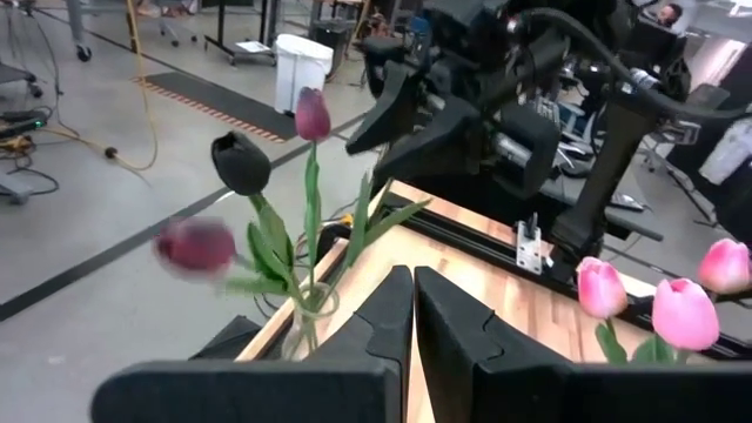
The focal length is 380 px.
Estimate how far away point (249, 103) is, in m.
3.31
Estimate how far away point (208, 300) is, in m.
1.53
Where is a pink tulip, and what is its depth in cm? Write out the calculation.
Location: (685, 317)
Edges: (686, 280), (686, 349)
Size in the image = 349 - 280 = 69 px
Actual size ≈ 4.4 cm
Distance from the camera = focal length × actual size / size in the image = 380 × 4.4 / 69 = 24.2 cm
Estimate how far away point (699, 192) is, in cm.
434.2
